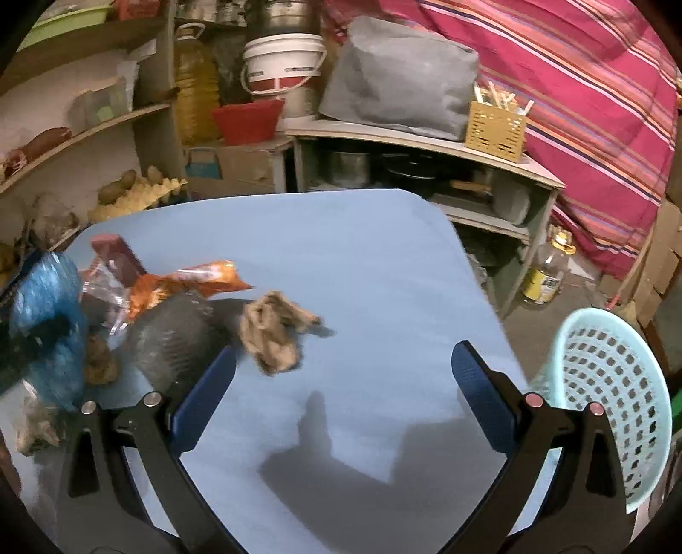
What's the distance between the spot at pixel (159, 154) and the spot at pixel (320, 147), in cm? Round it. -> 54 cm
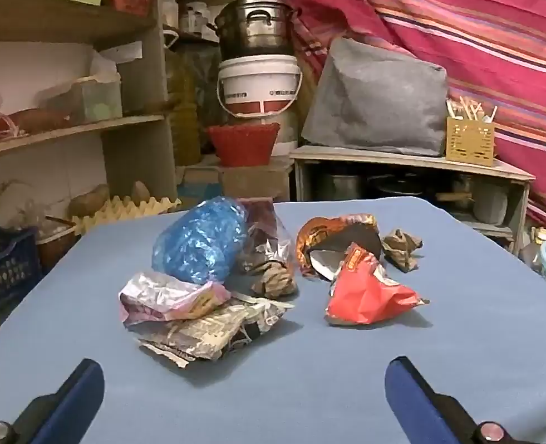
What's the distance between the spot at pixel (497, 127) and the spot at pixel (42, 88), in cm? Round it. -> 153 cm
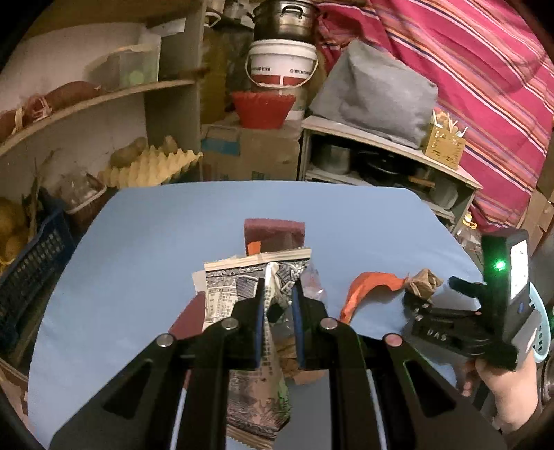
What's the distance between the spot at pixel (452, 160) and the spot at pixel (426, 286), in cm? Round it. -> 68 cm
